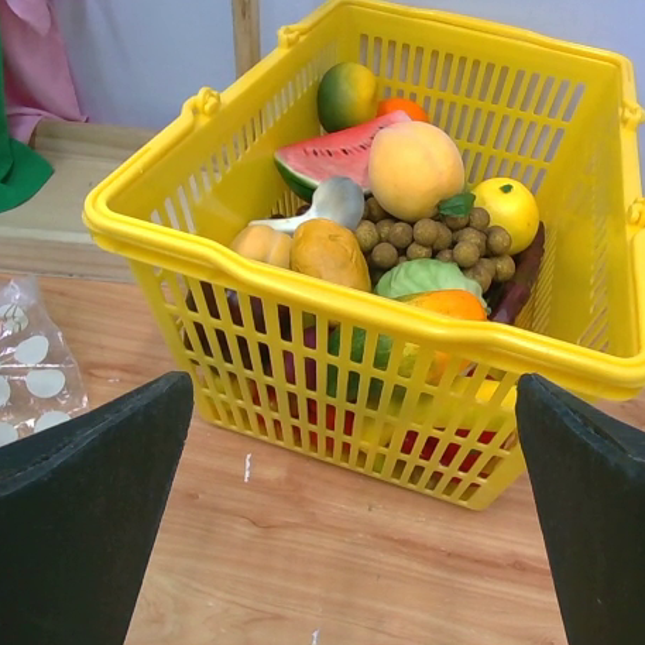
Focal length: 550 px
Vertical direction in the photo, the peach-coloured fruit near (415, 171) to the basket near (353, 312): down.
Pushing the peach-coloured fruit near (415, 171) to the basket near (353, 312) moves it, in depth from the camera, closer
